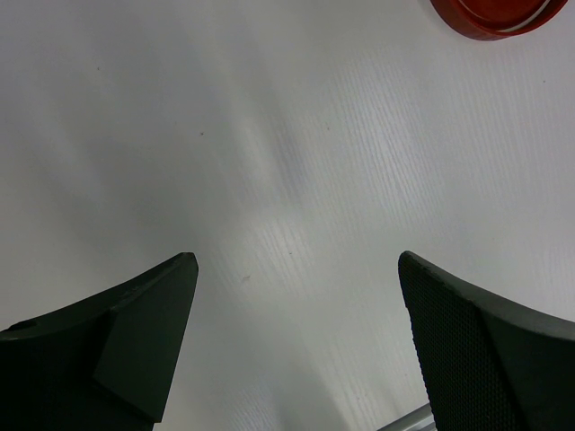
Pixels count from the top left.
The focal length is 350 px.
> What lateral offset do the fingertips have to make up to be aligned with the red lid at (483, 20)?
From here, 132 mm to the right.
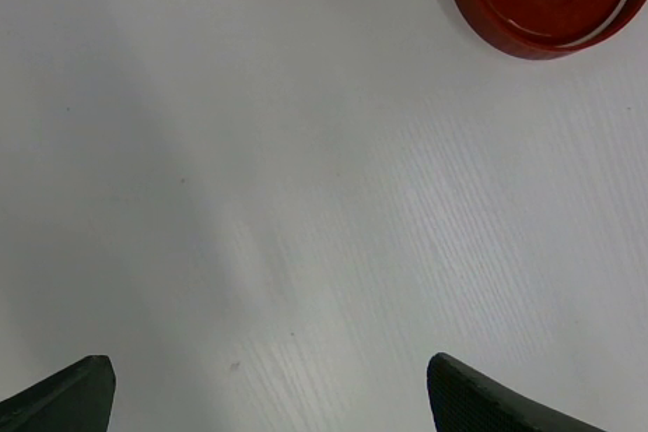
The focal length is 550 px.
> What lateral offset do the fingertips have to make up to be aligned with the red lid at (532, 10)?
From here, 146 mm to the right.
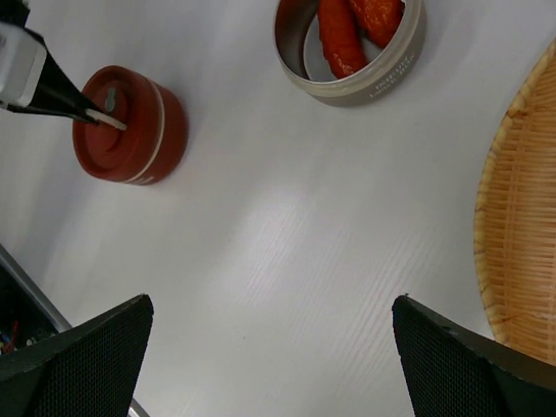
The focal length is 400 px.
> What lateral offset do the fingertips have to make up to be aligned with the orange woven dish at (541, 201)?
From here, 182 mm to the right.
